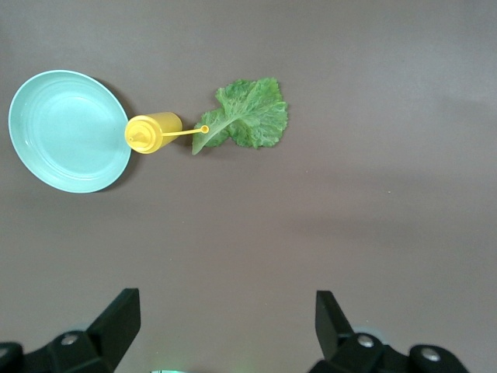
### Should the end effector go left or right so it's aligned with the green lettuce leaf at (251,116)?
Right.

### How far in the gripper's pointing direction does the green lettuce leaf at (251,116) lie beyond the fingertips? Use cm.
Approx. 33.9 cm.

